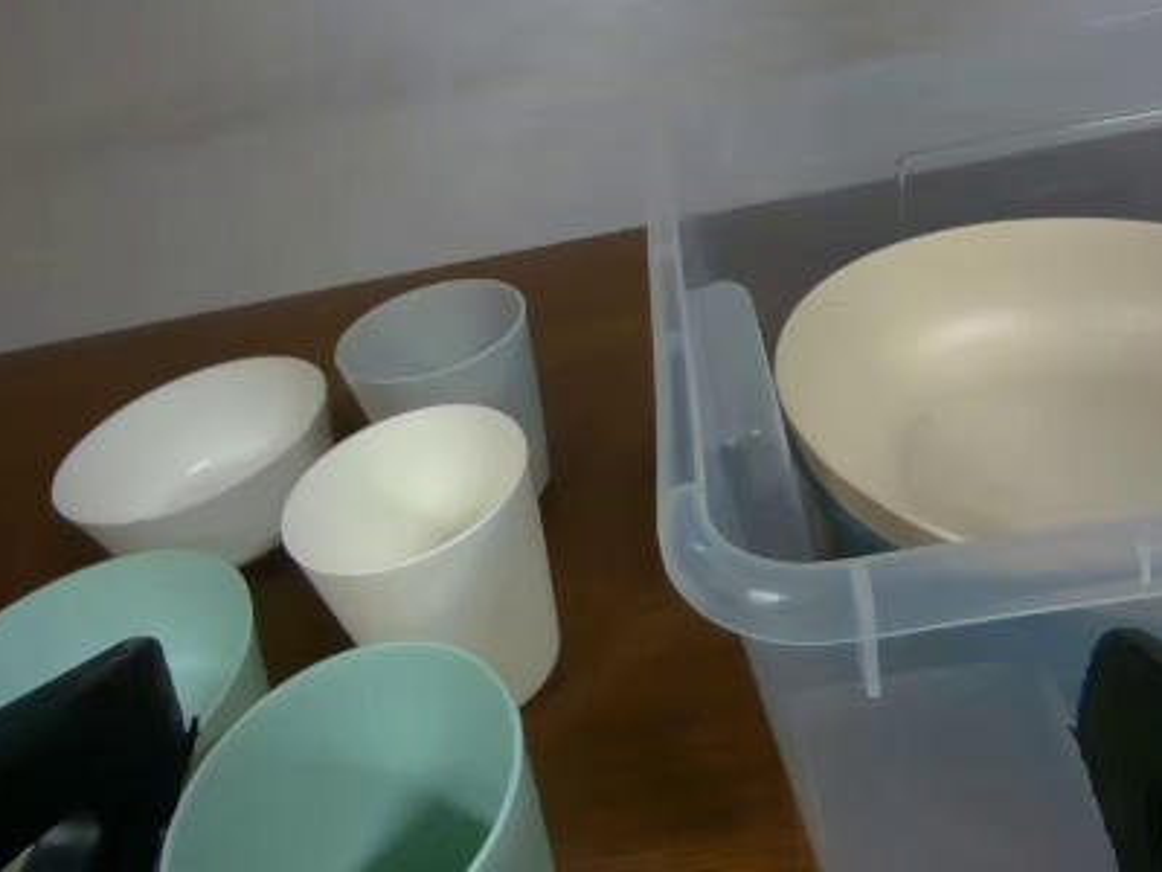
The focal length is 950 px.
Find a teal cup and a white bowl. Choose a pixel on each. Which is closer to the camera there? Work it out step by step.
Teal cup: at (370, 780), depth ≈ 23.8 cm
White bowl: at (178, 478), depth ≈ 45.0 cm
Compare the depths: 23.8 < 45.0
Closer to the camera: teal cup
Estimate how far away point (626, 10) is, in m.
0.574
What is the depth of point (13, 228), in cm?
65.3
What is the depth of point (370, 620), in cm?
27.0
